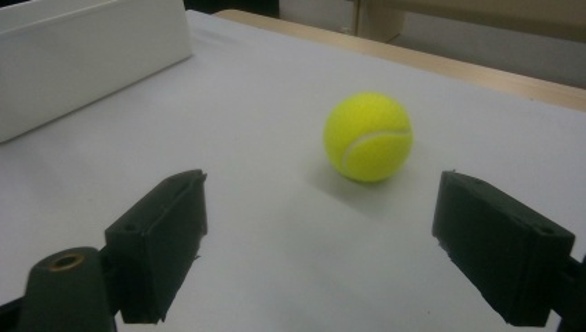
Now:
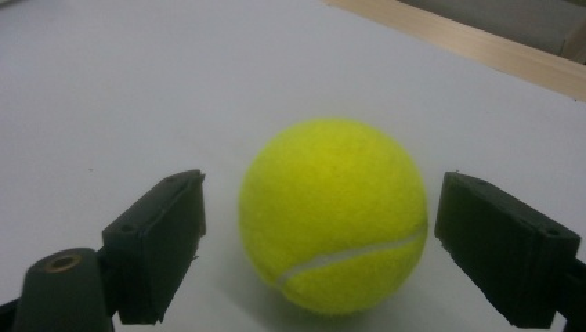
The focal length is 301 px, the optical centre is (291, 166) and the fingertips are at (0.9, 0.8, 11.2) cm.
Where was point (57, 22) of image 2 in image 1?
[199, 72]
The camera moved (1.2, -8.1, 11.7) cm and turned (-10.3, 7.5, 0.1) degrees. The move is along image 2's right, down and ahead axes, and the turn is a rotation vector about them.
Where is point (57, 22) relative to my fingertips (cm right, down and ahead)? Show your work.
In image 1: (199, 72)
Lens distortion: small
Corrected for the turn = (199, 72) rotated by (10.3, -7.5, -0.1) degrees = (144, 1)
Parallax in x = 144 - 57 = 87 px
Pixels from centre = 144 - 291 = -147 px
Depth = (focal length × move right - pixels from centre × move ahead) / parallax = (301 × 1.2 - (-147) × 11.7) / 87 = (361.2 - (-1719.9)) / 87 = 2081.1 / 87 = 23.9 cm
Right of the camera ≈ -18.8 cm
Down from the camera ≈ -11.5 cm
Offset = (right, down, depth) - fingertips = (-18.8, -11.5, 23.9) - (0.9, 0.8, 11.2) = (-19.7, -12.3, 12.7) cm
Between the fingers? no
